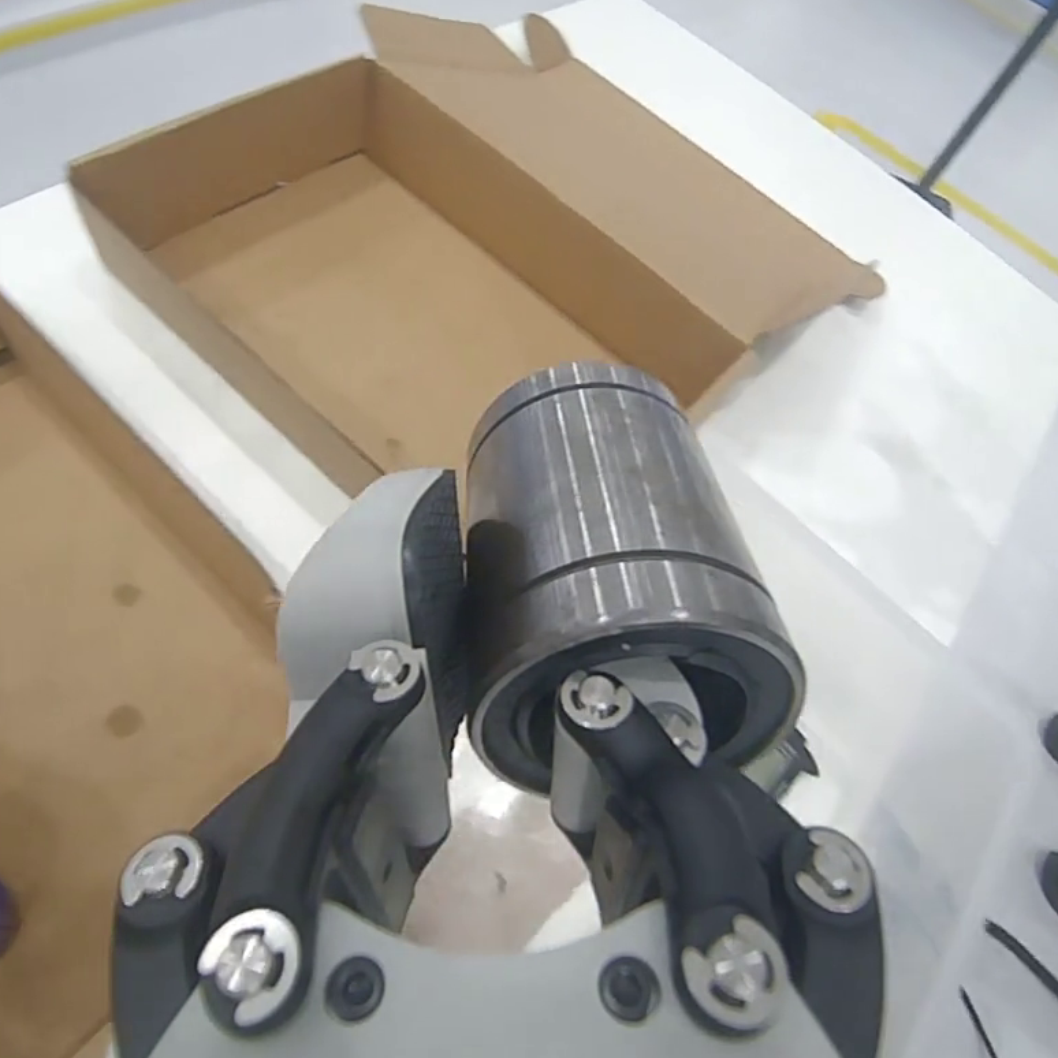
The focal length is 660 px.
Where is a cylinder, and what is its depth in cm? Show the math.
Position in the image: (604, 540)
Opposite edges: (469, 589), (748, 552)
Span in the image = sqrt((748 - 469)^2 + (589 - 552)^2) = 281 px
Physical span ≈ 5.0 cm
Depth = focal length * physical span / span in the image = 660 * 5.0 / 281 = 11.7 cm
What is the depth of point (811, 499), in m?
0.42
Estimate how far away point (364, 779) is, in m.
0.09
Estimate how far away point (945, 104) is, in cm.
251.0
